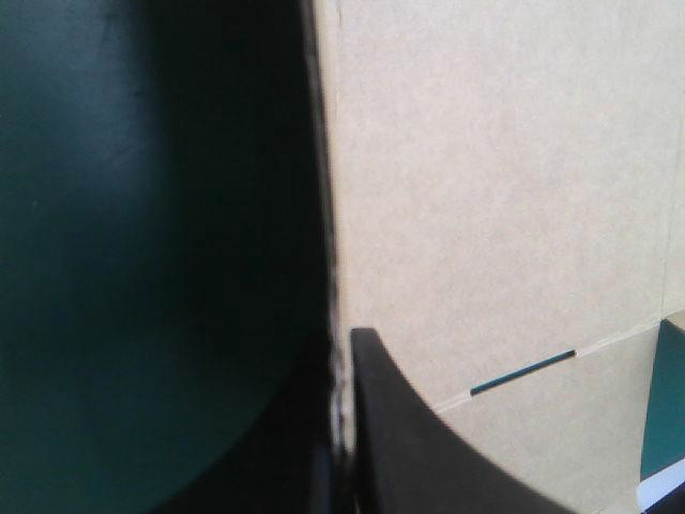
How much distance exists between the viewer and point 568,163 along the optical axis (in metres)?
0.21

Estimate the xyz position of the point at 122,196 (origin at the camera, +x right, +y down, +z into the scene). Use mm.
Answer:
(-56, -9, 138)

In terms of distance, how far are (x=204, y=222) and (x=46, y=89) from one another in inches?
1.94

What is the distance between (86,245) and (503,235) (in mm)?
145

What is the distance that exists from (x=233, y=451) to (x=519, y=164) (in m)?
0.16

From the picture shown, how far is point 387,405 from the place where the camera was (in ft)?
0.28

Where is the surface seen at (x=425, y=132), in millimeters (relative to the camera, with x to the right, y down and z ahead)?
(29, -33, 177)

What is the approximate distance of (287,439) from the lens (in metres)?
0.07

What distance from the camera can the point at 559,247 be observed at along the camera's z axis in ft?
0.73

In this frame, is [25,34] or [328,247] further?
[328,247]

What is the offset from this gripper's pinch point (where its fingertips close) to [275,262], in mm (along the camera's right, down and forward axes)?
(-21, -22, 40)

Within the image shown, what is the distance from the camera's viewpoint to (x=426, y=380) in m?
0.20

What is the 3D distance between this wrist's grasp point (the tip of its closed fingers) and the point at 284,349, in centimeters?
5.2

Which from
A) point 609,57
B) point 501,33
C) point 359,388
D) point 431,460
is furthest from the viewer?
point 609,57

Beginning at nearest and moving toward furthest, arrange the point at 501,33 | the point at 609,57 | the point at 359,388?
1. the point at 359,388
2. the point at 501,33
3. the point at 609,57

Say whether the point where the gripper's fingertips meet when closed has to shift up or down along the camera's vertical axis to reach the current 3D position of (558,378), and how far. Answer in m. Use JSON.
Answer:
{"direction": "down", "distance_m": 0.035}

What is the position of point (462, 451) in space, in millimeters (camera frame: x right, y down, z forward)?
(17, 30, 71)

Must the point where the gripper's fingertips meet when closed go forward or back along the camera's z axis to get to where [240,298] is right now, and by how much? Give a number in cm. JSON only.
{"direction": "forward", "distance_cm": 3.8}

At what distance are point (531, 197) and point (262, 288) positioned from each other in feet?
0.37

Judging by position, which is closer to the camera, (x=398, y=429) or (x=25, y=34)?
(x=398, y=429)

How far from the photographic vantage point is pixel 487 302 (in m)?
0.21

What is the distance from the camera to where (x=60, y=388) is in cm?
14.1

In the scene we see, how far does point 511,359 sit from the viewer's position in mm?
222

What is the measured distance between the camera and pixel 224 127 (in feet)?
0.48

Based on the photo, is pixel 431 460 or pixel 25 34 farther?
pixel 25 34

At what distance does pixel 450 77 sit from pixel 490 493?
14.3 centimetres

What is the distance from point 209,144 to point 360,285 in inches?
2.71
